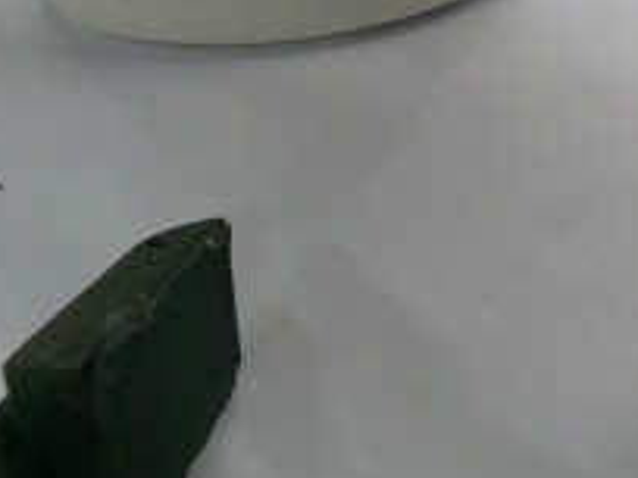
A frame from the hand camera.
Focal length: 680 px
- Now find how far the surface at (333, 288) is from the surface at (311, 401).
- 0.018 m
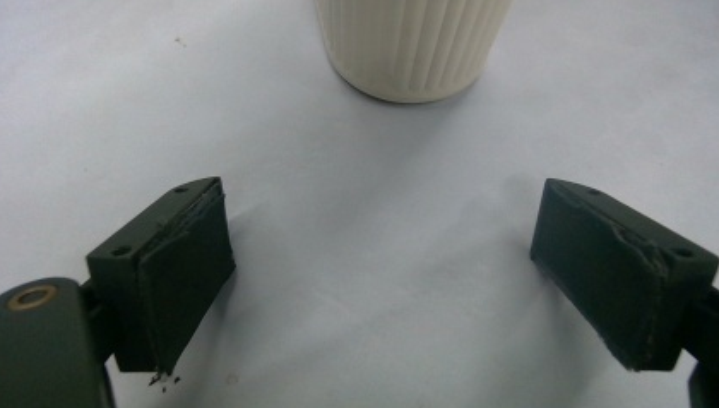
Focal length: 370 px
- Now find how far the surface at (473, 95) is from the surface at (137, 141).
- 0.110 m
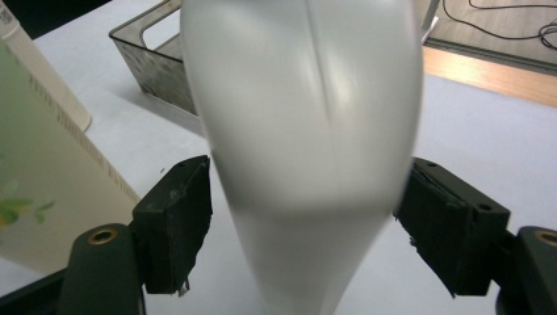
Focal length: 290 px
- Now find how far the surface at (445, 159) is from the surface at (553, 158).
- 0.096 m
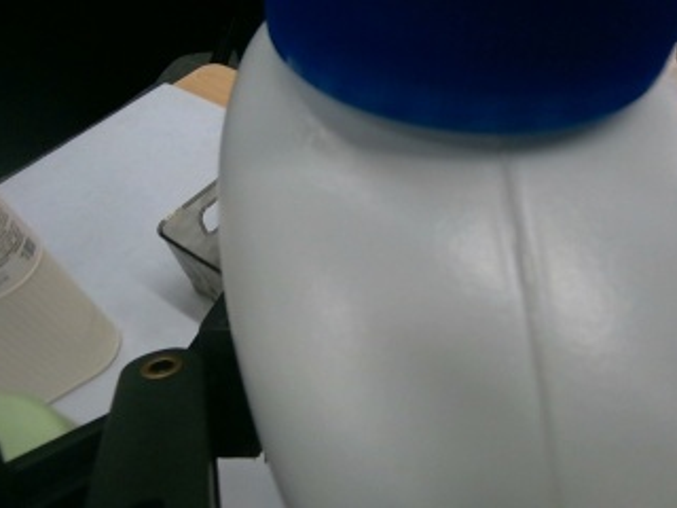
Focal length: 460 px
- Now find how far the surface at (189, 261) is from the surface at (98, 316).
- 0.080 m
